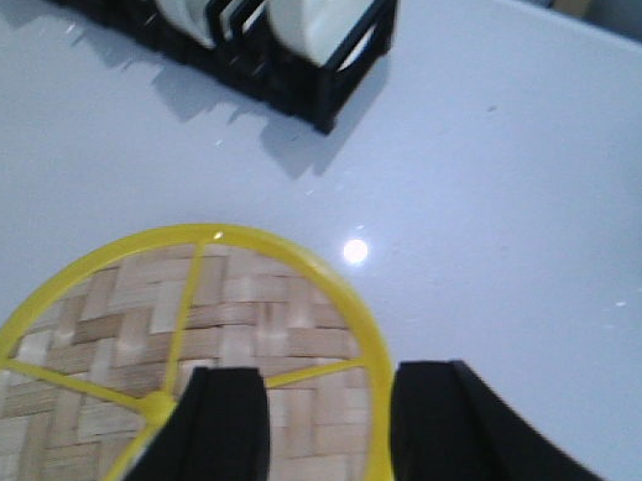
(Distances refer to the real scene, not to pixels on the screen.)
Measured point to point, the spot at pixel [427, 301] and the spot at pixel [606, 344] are 0.133 m apart.
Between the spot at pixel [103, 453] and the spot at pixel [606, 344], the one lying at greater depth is the spot at pixel [606, 344].
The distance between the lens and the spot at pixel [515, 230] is 0.498 m.
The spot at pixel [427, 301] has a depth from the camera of 0.469 m.
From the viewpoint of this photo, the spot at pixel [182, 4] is 0.495 m away.
